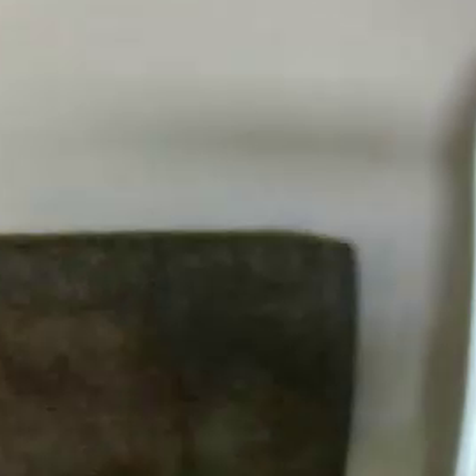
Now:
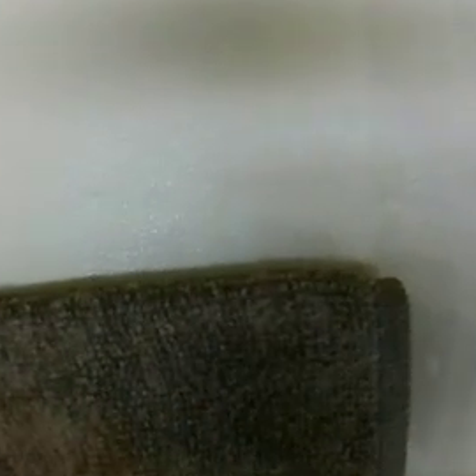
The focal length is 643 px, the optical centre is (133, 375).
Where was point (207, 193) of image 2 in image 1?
[229, 179]
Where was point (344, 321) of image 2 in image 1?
[314, 269]
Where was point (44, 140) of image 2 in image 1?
[126, 134]
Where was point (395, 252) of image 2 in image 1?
[352, 229]
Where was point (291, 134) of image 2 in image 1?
[287, 146]
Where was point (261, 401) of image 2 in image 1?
[254, 322]
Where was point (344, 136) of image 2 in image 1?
[322, 149]
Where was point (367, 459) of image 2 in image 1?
[327, 376]
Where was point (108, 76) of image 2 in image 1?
[172, 97]
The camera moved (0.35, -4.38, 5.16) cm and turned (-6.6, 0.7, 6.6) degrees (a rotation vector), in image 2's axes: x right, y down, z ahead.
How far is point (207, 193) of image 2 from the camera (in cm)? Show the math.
In image 1: (229, 179)
Lens distortion: too large to triangulate
Depth ≈ 11.7 cm
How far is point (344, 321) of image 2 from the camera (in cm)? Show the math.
In image 1: (314, 269)
Lens distortion: too large to triangulate
Depth ≈ 11.5 cm
